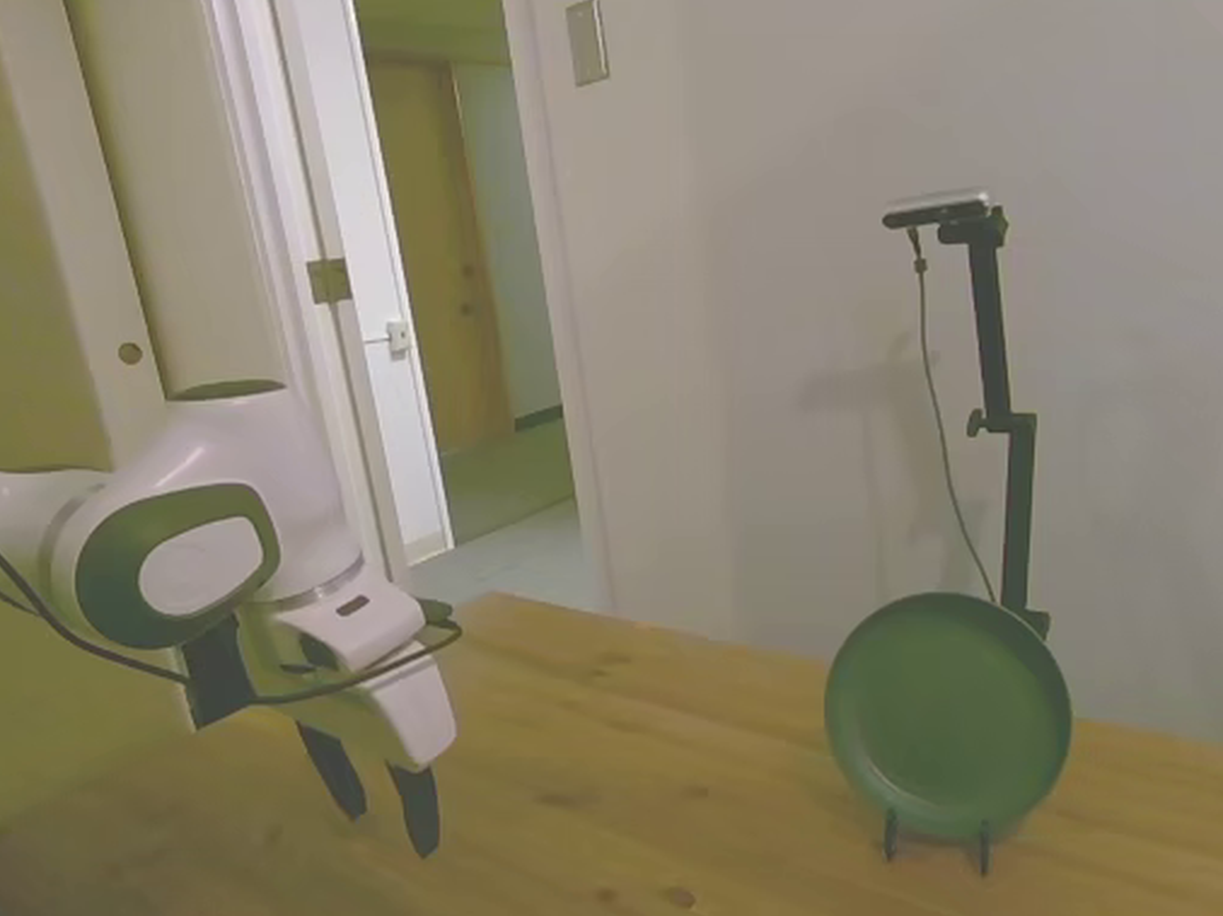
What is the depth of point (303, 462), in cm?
58.9
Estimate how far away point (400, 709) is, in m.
0.594
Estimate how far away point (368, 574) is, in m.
0.641
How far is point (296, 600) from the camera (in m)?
0.601
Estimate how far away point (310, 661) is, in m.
0.602
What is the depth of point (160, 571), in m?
0.514
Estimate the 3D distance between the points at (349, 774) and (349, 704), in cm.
13.0
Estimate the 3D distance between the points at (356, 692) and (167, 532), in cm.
17.0
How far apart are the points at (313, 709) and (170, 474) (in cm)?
21.4
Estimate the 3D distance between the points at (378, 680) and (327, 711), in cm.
9.3
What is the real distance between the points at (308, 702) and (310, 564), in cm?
12.7
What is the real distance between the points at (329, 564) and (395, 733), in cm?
11.5
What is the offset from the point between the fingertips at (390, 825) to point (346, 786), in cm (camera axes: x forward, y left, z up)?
1.6, 3.7, 2.4
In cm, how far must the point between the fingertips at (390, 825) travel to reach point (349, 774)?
5.1
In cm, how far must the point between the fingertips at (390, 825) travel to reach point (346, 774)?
5.2
